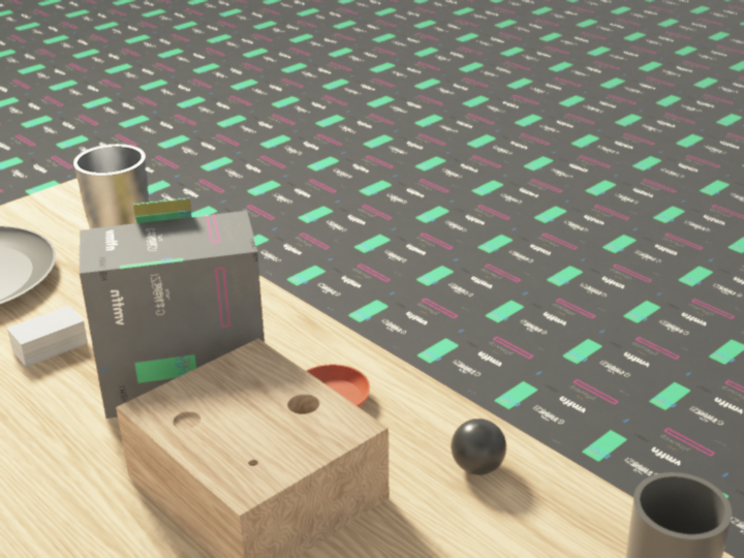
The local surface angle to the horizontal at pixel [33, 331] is 0°.
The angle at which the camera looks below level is 32°.
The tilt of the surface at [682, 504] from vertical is 0°.
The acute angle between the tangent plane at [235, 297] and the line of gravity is 0°.
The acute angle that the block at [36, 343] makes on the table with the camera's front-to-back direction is 53°.
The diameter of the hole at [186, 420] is 1.9 cm.
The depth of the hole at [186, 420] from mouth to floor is 0.3 cm.
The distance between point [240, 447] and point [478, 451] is 16.5 cm.
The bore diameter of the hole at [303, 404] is 2.2 cm.
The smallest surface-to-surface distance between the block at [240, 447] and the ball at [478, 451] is 5.0 cm.
